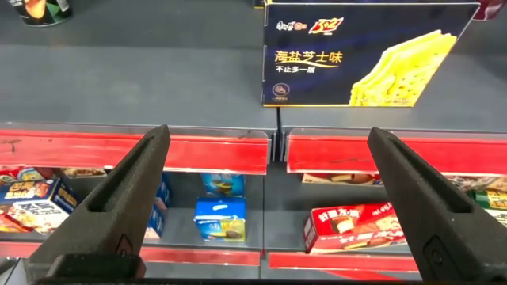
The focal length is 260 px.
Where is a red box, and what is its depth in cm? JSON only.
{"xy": [348, 226], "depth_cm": 48.0}
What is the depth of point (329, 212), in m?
0.500
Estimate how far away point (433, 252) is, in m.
0.079
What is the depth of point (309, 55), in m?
0.218
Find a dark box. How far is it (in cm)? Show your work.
Pixel: (364, 55)
Endpoints: (263, 53), (447, 54)
Size in pixels = √((447 - 263)² + (54 - 53)²) = 184 px
Real size ≈ 15.5 cm
Distance = focal length · real size / size in pixels = 260 · 15.5 / 184 = 21.9 cm
